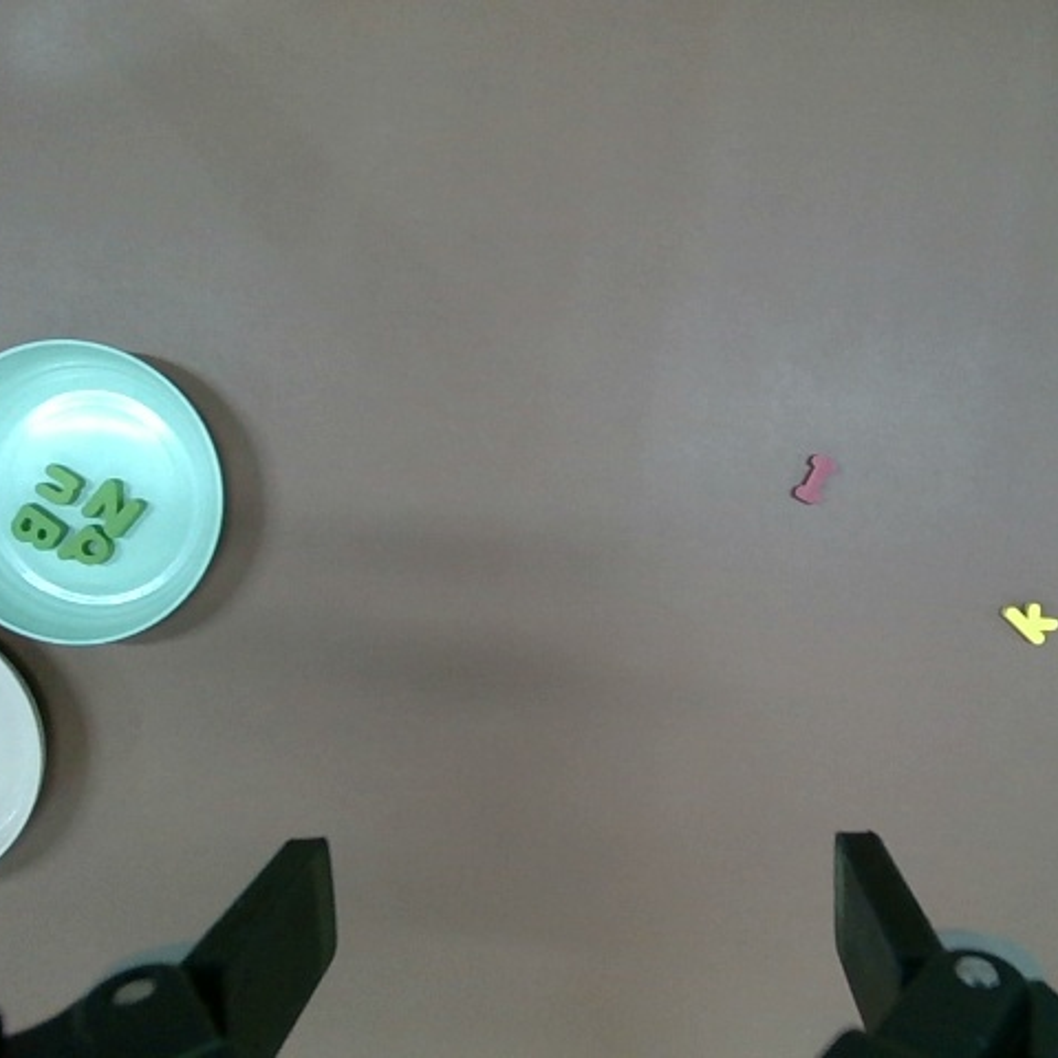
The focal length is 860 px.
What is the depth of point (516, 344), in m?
0.57
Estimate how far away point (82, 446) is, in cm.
56.8
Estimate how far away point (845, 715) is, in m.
0.59
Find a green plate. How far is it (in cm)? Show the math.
Position in the image: (76, 468)
Edge pixels: (78, 342), (78, 642)
Span in pixels = 642 − 342 = 300 px
Physical span ≈ 19.7 cm
Distance from the camera = focal length × physical span / span in pixels = 860 × 19.7 / 300 = 56.5 cm
